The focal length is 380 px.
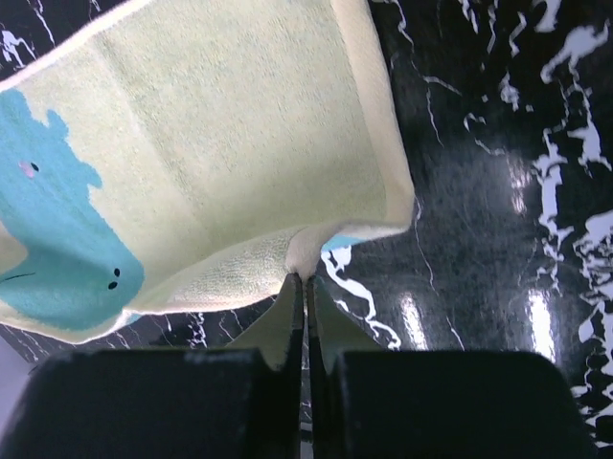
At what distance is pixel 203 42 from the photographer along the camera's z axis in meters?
0.19

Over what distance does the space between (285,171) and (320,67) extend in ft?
0.20

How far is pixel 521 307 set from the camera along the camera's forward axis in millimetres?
205

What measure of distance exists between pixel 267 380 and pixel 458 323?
8.37 inches

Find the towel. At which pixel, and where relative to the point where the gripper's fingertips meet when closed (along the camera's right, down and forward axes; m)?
(220, 143), offset (-0.052, -0.073, 0.075)

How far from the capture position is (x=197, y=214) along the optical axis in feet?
0.88

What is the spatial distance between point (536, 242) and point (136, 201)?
0.27 meters

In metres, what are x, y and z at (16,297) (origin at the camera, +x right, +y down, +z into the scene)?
(-0.292, 0.064, 0.368)

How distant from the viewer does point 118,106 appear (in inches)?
9.42

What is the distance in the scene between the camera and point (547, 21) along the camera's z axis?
134mm

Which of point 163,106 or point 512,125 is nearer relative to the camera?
point 512,125

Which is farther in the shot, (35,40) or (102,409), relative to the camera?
(35,40)

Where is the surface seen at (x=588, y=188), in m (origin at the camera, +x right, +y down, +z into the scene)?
(0.119, -0.019, 0.159)

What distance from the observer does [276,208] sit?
0.23m

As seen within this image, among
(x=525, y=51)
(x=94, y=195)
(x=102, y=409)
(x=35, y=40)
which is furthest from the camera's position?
(x=94, y=195)

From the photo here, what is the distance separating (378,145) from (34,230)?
0.36 meters

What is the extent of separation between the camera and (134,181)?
0.27 metres

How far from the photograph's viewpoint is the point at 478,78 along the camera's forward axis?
0.501ft
